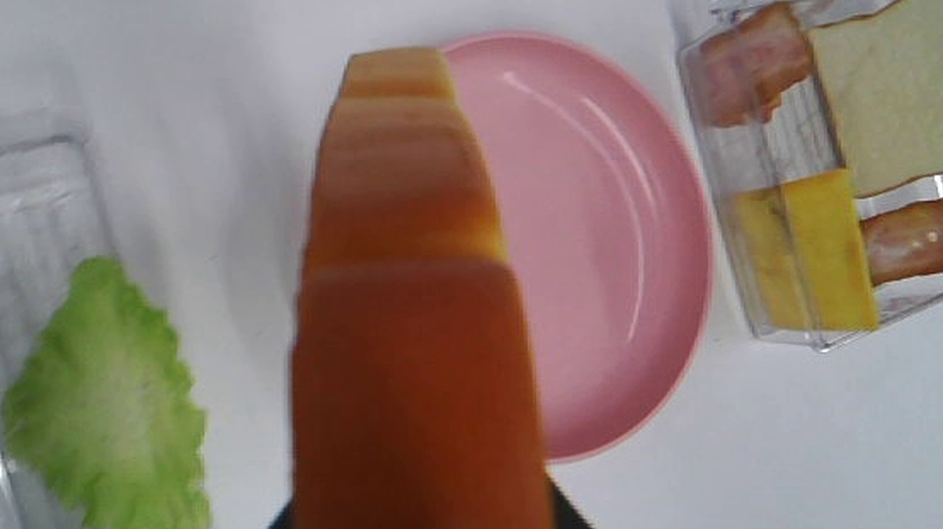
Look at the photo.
To grasp the brown bacon strip at pixel (753,60), what opening width is needed? Answer: 0.046 m wide.
Camera-to-brown bacon strip at pixel (753,60) range? Answer: That's 0.429 m.
